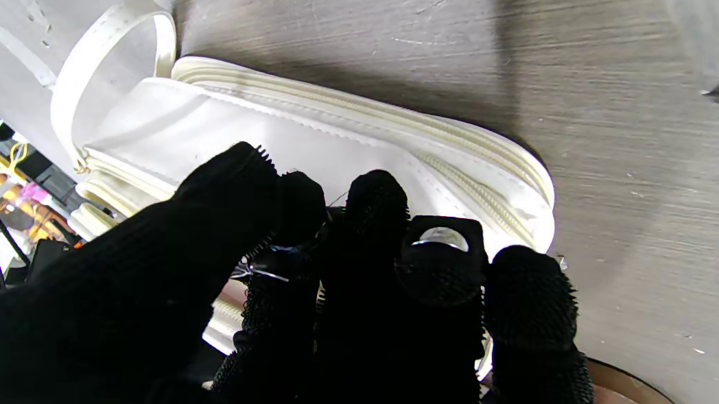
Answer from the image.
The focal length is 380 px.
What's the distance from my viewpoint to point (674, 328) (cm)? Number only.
18.7
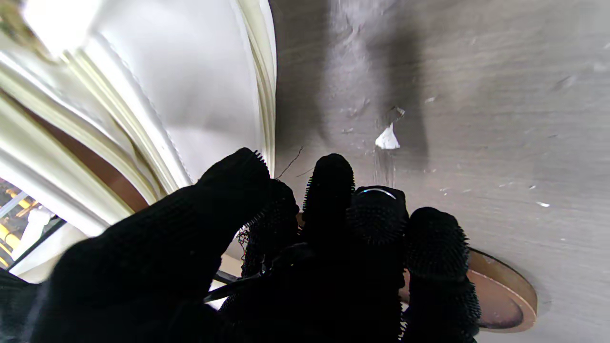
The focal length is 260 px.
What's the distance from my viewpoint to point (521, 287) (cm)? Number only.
16.1
